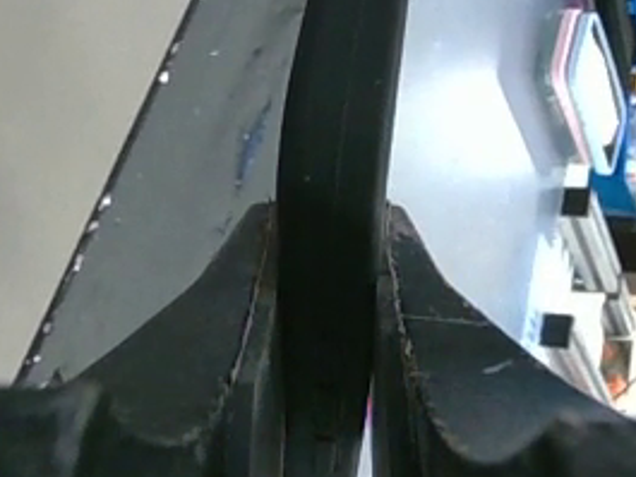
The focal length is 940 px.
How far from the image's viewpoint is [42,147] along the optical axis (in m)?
0.292

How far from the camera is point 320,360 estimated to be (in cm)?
11.5

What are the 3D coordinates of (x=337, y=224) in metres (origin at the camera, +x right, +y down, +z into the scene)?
(0.002, -0.002, 0.108)

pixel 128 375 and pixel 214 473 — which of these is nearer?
pixel 214 473

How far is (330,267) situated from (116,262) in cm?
22.6

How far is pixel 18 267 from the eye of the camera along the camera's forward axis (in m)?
0.287

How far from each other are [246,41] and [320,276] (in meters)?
0.290

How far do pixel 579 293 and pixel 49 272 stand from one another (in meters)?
0.666

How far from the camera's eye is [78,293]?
30.9cm

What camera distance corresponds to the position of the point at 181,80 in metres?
0.351

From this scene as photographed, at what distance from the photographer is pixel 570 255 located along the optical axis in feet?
2.835

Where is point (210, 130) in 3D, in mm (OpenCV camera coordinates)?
(-42, -43, 367)

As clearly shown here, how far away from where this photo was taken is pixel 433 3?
565 mm

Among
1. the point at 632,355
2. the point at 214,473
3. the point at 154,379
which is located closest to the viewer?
the point at 214,473

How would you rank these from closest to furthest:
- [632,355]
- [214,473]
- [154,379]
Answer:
[214,473]
[154,379]
[632,355]

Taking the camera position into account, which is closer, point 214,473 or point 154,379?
point 214,473

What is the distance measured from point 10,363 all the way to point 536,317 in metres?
0.562

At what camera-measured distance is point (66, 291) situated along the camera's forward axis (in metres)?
0.305

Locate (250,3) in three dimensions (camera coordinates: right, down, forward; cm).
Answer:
(-2.8, -9.9, 38.7)

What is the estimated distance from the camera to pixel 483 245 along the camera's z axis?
0.659m

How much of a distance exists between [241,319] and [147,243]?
0.805 feet
